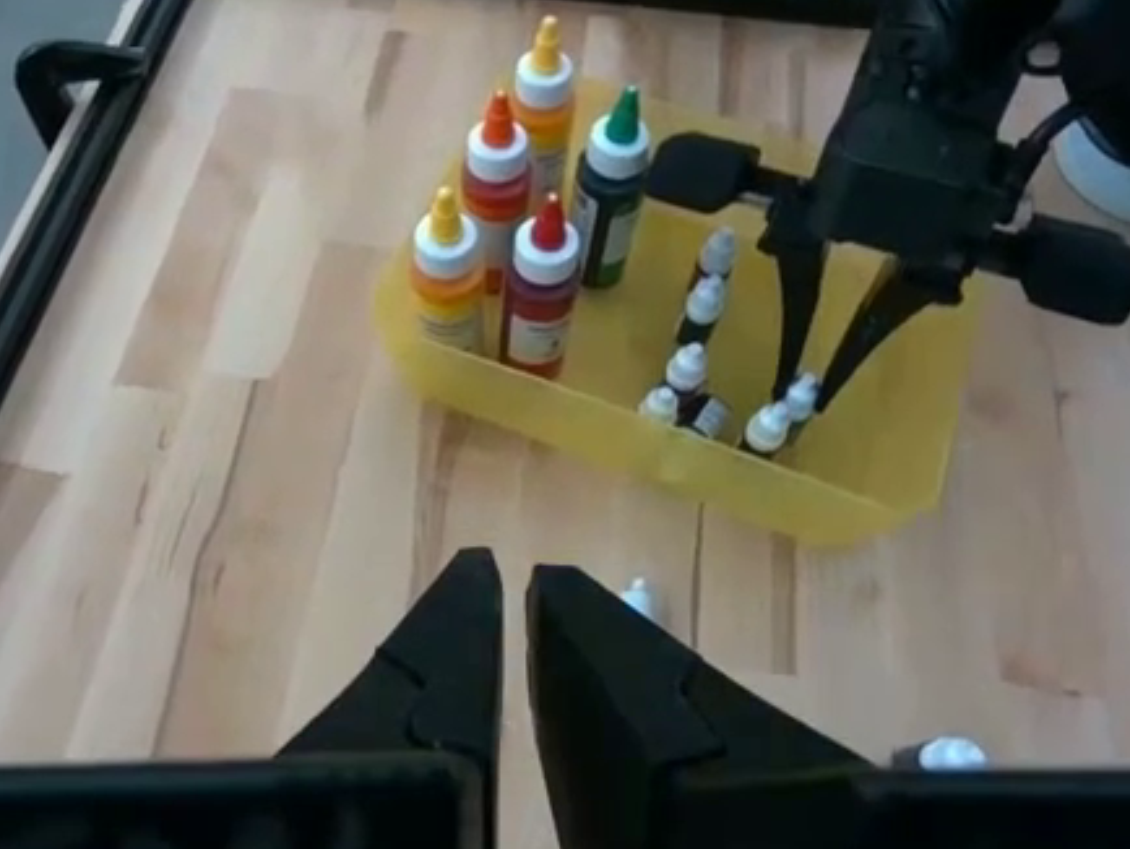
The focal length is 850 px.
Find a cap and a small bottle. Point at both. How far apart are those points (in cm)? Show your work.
Cap: pixel (688, 365), depth ≈ 39.5 cm
Small bottle: pixel (446, 277), depth ≈ 36.4 cm
Gap in the image plane ≈ 11.9 cm
Depth gap = 39.5 − 36.4 = 3.1 cm
Total distance = √(gap in the image plane² + depth gap²) = √(11.9² + 3.1²) = 12.3 cm
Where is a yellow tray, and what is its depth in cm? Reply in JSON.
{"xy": [863, 457], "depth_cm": 41.6}
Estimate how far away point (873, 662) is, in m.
0.371
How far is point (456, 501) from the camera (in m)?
0.409
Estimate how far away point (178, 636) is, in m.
0.382
